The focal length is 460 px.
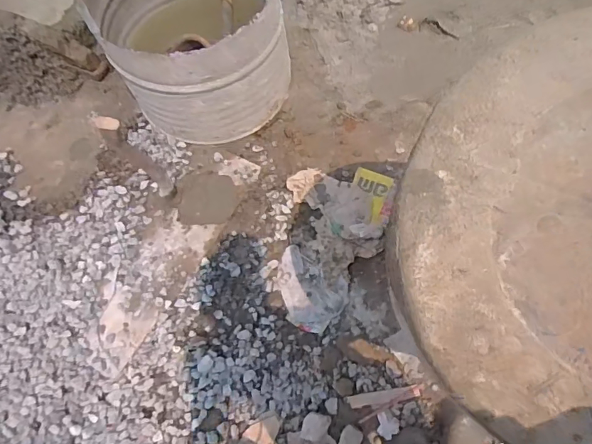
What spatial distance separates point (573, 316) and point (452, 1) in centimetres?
162.3

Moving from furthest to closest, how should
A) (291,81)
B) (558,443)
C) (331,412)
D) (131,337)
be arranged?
(291,81), (131,337), (331,412), (558,443)

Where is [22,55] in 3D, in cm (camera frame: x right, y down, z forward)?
(-102.5, -63.1, 186.4)

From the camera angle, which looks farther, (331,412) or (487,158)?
(331,412)

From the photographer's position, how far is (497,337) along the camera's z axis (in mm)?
458

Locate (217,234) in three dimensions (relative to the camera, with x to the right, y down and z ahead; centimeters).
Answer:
(-24.9, 3.8, 152.5)

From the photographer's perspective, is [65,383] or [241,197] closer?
[65,383]

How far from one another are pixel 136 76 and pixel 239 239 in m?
0.570

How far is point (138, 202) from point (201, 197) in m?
0.220

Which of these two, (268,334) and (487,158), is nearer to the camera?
(487,158)

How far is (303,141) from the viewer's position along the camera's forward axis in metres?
1.596

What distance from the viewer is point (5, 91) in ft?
6.279

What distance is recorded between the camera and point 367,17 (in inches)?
69.86

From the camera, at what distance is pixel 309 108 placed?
167.5 centimetres

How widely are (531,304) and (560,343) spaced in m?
0.046

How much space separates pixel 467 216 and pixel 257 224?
3.526ft

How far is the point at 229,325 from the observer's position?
1390 mm

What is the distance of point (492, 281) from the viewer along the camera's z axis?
46.7 cm

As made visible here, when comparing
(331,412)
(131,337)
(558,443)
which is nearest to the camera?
(558,443)

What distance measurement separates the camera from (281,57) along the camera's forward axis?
1543mm

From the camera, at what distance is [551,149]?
0.474 m

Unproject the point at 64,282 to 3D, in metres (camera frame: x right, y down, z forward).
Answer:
(-0.709, 0.186, 1.520)

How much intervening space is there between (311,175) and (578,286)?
1.138m
